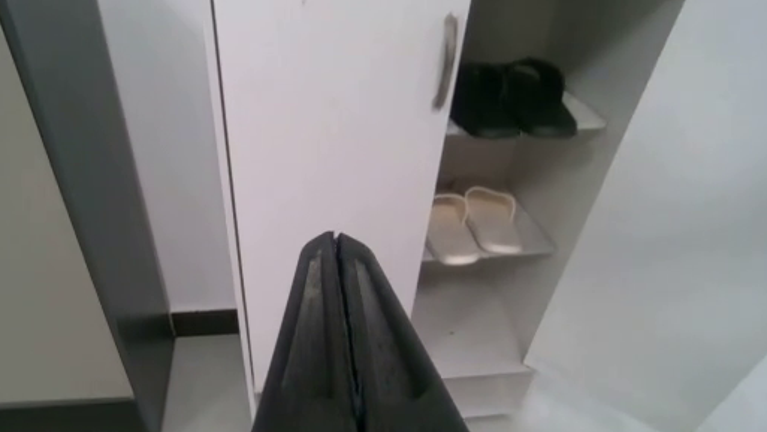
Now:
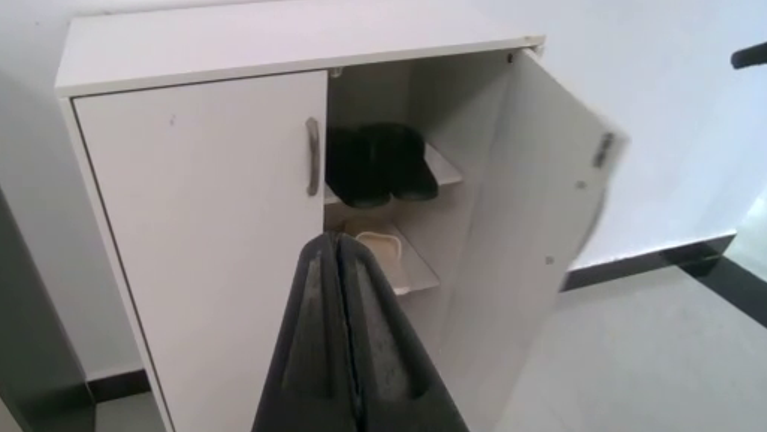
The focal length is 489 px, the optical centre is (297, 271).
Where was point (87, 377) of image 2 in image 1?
[171, 308]
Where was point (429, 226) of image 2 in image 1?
[552, 185]
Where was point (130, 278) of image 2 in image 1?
[239, 177]
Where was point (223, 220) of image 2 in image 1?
[342, 124]
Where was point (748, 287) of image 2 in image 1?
out of view
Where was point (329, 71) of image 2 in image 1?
out of view
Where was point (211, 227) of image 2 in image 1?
[328, 131]
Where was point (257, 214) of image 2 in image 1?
[378, 122]
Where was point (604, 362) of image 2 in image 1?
[734, 382]
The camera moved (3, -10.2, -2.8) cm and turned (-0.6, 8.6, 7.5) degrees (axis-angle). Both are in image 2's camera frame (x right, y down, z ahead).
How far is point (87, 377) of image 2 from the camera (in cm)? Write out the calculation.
Match in image 1: (171, 308)
Lens distortion: small
Corrected for the turn = (171, 308) rotated by (0.6, -8.6, -7.5) degrees = (95, 327)
Disparity in y = 327 − 377 = -50 px
Pixels from centre = 327 − 271 = 56 px
Depth = (focal length × move down − pixels from centre × move ahead) ÷ disparity = (489 × (-10.2) − 56 × (-2.8)) ÷ (-50) = (-4987.8 − (-156.8)) ÷ (-50) = -4831 ÷ (-50) = 96.6 cm
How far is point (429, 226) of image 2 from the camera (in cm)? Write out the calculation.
Match in image 1: (552, 185)
Lens distortion: small
Corrected for the turn = (552, 185) rotated by (0.6, -8.6, -7.5) degrees = (453, 159)
Disparity in y = 159 − 226 = -67 px
Pixels from centre = 159 − 271 = -112 px
Depth = (focal length × move down − pixels from centre × move ahead) ÷ disparity = (489 × (-10.2) − (-112) × (-2.8)) ÷ (-67) = (-4987.8 − 313.6) ÷ (-67) = -5301.4 ÷ (-67) = 79.1 cm
